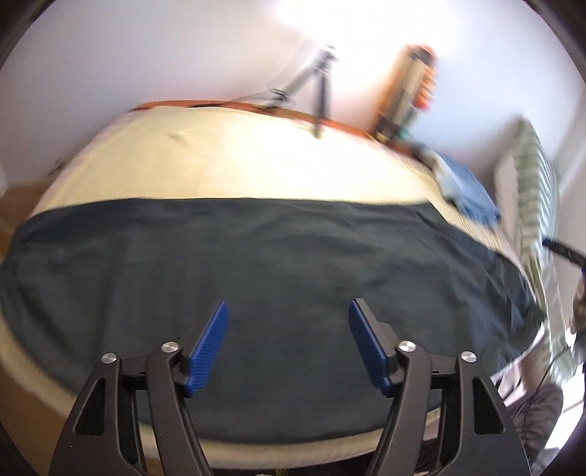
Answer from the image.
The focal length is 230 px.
Query: How far into the scene is the pants at (468, 190), counting from the camera? No need to be exact. Tell me briefly.
Result: Estimated at 500 millimetres.
Query: I need the actual distance from the pants at (468, 190) to the bed at (220, 161), not the on-screen one. No need to be exact. Tell me briefly.
Result: roughly 660 millimetres
Query: how far away is the bed at (220, 161) from the camera in this shot
No need to be exact. Tell me briefly.
Result: Around 312 millimetres.
Query: Range to the spot at (166, 281)? No need to be exact. Tell me briefly.
Result: I'd estimate 179 millimetres.
Query: Tell which is farther away: the spot at (355, 198) or the spot at (334, 90). Tell me briefly.
Result: The spot at (334, 90) is deeper.
